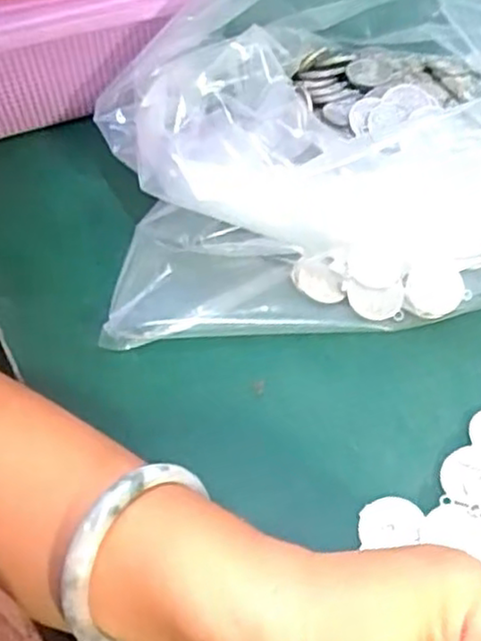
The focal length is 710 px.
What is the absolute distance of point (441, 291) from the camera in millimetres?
369

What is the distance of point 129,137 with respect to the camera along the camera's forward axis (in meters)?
0.403

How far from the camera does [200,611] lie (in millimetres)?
223

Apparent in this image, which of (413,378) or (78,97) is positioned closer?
(413,378)

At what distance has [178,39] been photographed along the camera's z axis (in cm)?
40.6

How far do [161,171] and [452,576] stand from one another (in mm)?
235

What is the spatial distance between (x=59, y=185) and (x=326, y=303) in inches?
7.31

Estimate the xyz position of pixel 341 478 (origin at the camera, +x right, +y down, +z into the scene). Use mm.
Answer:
(46, 72, 316)

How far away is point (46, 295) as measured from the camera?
387mm

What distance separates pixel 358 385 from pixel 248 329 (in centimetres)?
6.2

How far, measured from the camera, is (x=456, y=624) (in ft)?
0.678

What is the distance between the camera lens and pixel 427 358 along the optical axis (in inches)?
13.90

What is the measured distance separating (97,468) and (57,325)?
0.431ft

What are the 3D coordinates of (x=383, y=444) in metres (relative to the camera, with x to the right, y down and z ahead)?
(0.067, 0.058, 0.325)

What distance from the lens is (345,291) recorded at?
37.4cm

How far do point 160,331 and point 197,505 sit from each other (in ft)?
0.411

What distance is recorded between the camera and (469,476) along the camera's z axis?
1.000 ft

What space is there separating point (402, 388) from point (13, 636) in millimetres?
205

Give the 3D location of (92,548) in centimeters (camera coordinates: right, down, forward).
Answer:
(-4.8, 7.6, 23.8)
